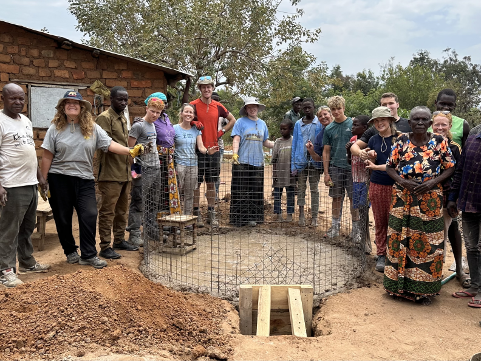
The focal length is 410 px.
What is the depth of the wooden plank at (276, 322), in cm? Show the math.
Opposite edges: (252, 323), (290, 322)
True size ≈ 37.2 cm
Size in the image = sqrt((290 - 252)^2 + (323 - 322)^2) = 38 px
Distance = focal length * true size / size in the image = 410 * 37.2 / 38 = 401.4 cm
